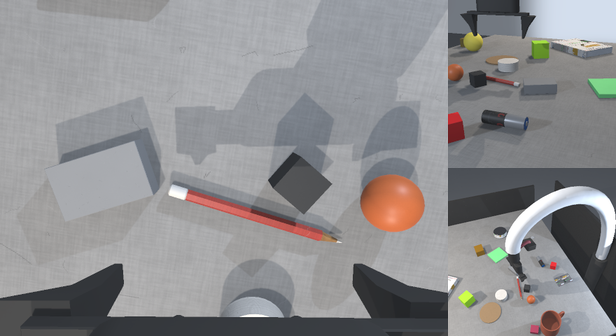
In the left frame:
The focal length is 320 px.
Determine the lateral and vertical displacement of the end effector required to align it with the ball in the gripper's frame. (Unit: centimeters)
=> right 10.0 cm / up 1.5 cm
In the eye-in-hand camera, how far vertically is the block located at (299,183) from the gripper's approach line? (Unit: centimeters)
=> up 2.6 cm
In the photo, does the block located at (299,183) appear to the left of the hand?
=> no
